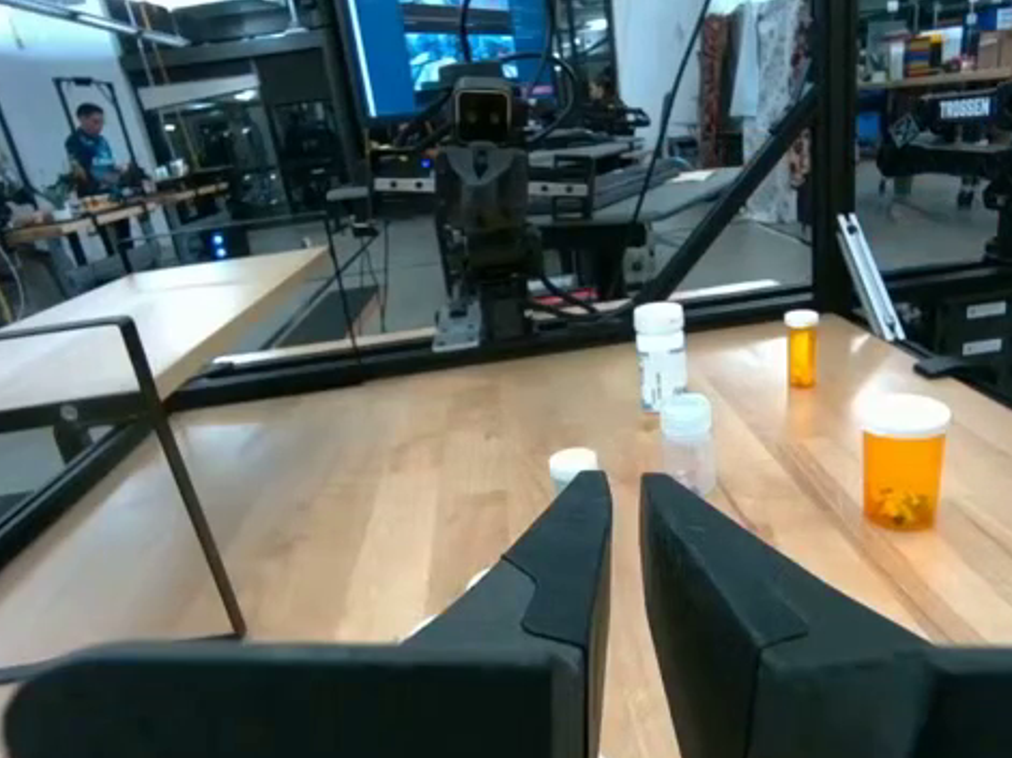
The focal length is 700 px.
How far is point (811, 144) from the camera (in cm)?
71.6
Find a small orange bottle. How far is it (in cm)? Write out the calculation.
Location: (800, 318)
Edge pixels: (801, 310), (801, 387)
Apparent size = 387 - 310 = 77 px
Physical size ~ 6.6 cm
Depth = focal length * physical size / apparent size = 700 * 6.6 / 77 = 60.0 cm
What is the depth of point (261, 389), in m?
0.74
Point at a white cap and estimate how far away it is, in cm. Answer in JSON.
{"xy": [901, 415], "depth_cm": 37.5}
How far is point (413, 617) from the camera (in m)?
0.37
